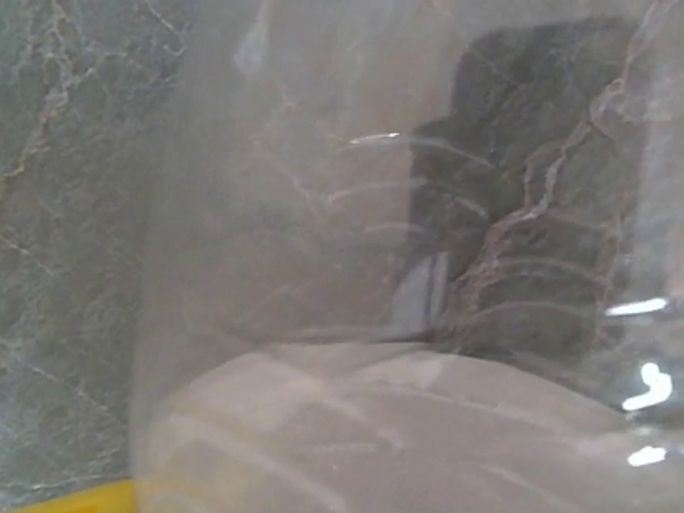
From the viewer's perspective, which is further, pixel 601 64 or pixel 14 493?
pixel 14 493

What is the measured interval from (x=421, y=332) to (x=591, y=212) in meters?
0.030

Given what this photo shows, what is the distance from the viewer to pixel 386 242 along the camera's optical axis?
9.7cm

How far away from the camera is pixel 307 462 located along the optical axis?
2.39 inches

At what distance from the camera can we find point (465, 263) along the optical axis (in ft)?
0.314

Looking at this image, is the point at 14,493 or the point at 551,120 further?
the point at 14,493

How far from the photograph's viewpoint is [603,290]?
0.306 feet

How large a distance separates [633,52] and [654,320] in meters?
0.038

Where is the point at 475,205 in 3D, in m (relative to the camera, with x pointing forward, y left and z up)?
(0.093, -0.019, 0.007)

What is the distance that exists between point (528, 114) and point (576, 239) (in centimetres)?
1.9

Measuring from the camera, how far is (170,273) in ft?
0.342

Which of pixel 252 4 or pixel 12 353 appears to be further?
pixel 12 353

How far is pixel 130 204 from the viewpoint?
102 millimetres

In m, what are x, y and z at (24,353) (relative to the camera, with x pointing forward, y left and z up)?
(0.113, 0.052, -0.016)

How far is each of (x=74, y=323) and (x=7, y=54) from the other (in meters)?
0.042

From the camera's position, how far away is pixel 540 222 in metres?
0.092

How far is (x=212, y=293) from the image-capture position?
0.341 feet

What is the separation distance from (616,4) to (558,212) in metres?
0.029

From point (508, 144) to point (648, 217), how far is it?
0.023 metres

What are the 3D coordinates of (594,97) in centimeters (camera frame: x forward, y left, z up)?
(8.7, -3.4, 2.2)

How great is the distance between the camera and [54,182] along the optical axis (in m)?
0.103
